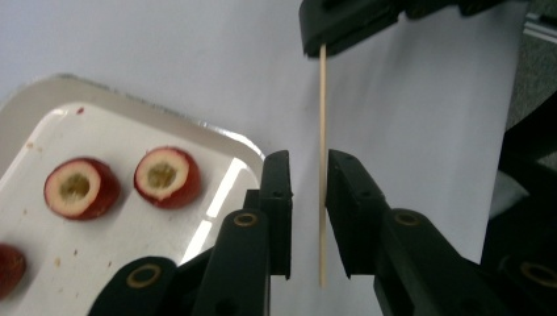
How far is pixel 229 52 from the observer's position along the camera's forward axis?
0.18 m

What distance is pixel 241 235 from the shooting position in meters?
0.07

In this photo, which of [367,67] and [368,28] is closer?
[368,28]

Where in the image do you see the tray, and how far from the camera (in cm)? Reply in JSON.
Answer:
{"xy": [38, 91], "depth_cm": 15.2}

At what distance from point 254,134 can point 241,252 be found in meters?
0.11

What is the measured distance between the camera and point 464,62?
0.18 meters

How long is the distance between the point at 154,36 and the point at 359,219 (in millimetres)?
176

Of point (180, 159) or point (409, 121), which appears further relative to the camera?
point (409, 121)

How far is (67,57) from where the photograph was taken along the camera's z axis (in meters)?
0.18

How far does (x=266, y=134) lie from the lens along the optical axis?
0.542ft

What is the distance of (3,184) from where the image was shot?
0.494 ft

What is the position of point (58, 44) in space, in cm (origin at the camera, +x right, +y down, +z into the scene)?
(-13.9, -7.2, 17.8)

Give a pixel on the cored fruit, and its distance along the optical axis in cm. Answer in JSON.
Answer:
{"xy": [167, 177], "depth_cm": 13.6}

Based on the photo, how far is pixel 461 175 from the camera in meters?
0.16

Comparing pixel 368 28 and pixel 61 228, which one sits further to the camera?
pixel 61 228

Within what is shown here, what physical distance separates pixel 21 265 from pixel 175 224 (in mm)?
73

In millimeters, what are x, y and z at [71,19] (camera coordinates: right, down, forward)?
(-134, -90, 183)

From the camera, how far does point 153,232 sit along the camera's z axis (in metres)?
0.15

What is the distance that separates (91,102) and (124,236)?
0.08 metres
